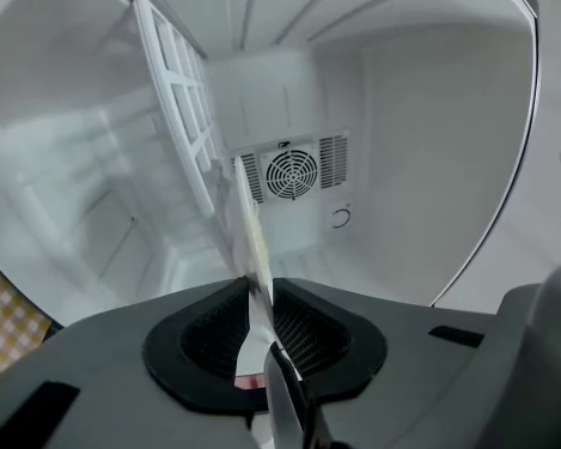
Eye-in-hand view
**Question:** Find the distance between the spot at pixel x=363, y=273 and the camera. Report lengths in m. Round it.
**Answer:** 0.32m.

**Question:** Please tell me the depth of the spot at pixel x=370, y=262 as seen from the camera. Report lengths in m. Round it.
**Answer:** 0.34m.

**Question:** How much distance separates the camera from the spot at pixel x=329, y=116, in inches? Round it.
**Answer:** 9in.

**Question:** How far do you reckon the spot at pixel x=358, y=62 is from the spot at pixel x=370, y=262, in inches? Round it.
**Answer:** 13in.

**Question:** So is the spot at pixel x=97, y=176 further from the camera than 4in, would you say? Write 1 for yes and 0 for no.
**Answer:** 1

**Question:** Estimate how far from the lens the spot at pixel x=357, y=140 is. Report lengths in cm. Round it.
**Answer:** 26cm.

